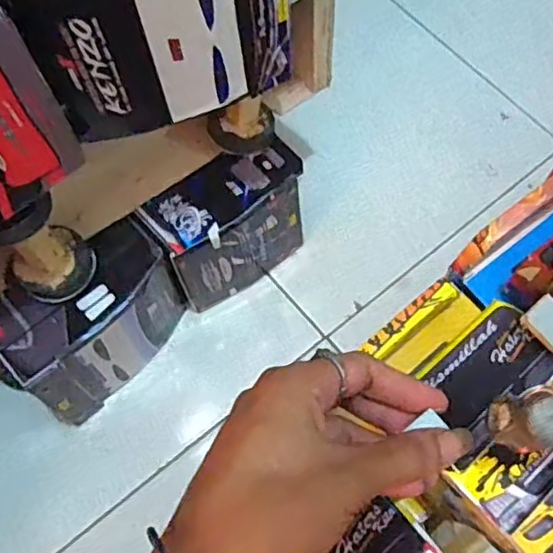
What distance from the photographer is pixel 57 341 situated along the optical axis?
1.744ft

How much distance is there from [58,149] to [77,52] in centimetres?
6.7

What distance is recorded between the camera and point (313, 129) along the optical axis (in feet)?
2.59

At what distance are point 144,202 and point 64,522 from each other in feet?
1.04

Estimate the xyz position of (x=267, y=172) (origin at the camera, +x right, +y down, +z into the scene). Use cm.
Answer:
(-0.6, -10.0, 60.0)

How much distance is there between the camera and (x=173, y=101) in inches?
17.04

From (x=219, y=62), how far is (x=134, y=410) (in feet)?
1.25

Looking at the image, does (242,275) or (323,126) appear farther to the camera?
(323,126)

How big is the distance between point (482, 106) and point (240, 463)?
68.5 centimetres

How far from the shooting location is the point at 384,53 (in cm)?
83.0

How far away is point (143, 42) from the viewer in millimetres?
384

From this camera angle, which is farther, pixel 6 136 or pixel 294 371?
pixel 6 136

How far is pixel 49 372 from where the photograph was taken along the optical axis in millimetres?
530

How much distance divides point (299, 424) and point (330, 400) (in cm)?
2.7

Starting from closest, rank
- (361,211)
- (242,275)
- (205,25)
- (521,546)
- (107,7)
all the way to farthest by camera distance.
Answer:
1. (521,546)
2. (107,7)
3. (205,25)
4. (242,275)
5. (361,211)

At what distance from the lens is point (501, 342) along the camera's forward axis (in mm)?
330

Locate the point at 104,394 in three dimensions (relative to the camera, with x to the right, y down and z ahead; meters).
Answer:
(-0.165, 0.115, 0.623)

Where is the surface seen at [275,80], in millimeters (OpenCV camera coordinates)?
(1, -144, 461)

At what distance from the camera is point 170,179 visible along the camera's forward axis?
2.000 feet

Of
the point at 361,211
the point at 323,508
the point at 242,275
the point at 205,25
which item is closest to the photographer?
the point at 323,508

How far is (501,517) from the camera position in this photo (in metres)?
0.28

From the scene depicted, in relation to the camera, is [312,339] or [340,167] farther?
[340,167]

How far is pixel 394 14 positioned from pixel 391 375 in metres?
0.69
